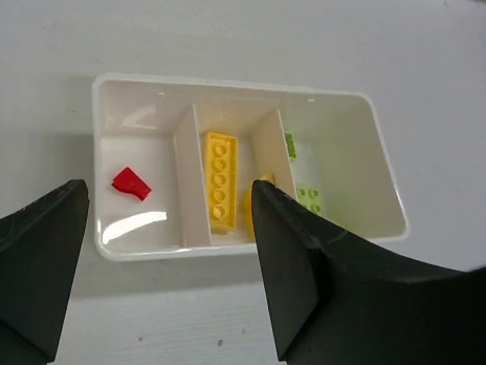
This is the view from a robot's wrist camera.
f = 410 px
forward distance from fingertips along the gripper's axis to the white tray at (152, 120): 17.4 cm
